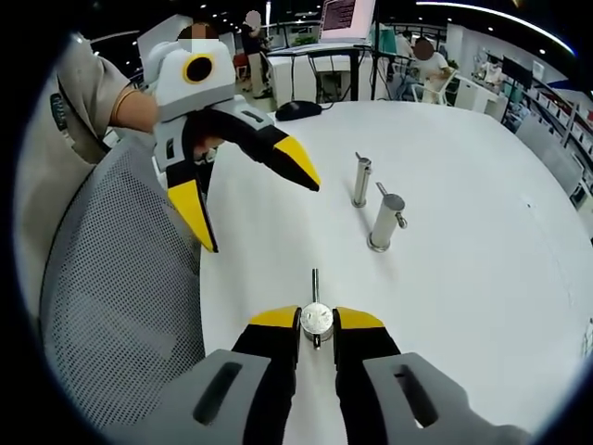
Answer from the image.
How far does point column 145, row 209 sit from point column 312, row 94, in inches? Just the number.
81.4
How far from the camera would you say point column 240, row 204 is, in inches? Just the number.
9.8
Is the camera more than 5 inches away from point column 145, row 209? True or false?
True
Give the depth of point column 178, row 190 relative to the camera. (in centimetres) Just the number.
9.8
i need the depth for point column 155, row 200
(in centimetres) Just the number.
18.6
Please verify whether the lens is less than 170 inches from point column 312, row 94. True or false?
True
